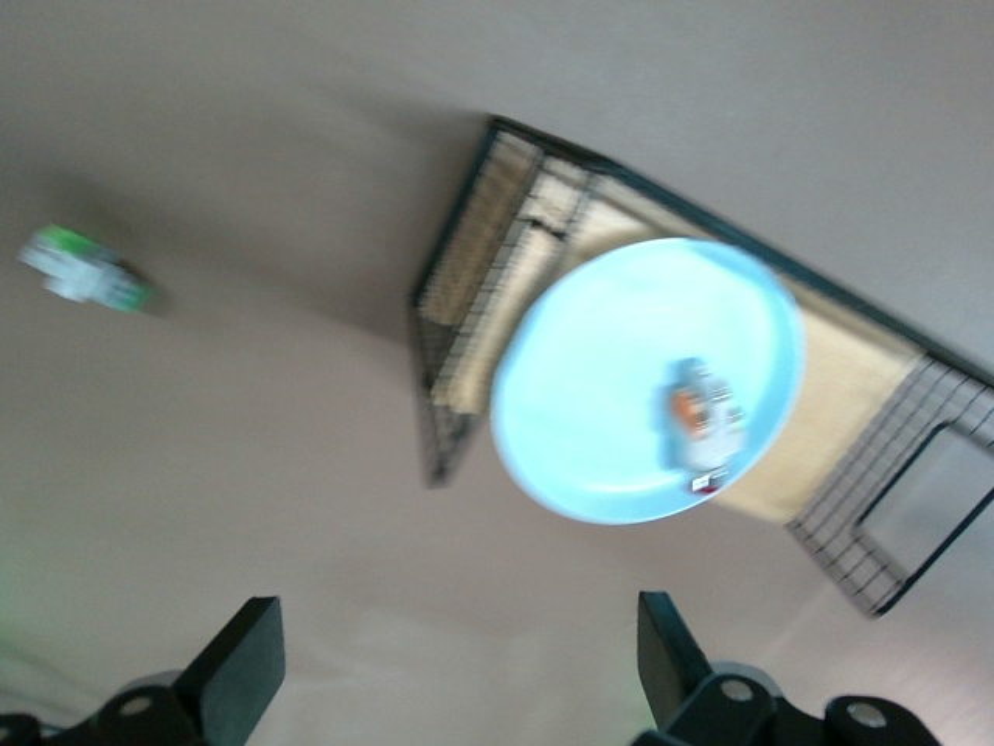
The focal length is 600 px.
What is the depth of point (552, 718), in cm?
77.4
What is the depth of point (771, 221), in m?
0.504
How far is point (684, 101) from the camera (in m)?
0.449
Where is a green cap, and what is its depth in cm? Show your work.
Location: (87, 272)
Endpoints: (73, 301), (105, 248)
Size in the image = √((105 - 73)² + (301 - 248)²) = 62 px
Actual size ≈ 4.4 cm
Distance from the camera = focal length · actual size / size in the image = 600 · 4.4 / 62 = 42.6 cm
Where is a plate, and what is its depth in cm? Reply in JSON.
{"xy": [590, 390], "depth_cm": 35.5}
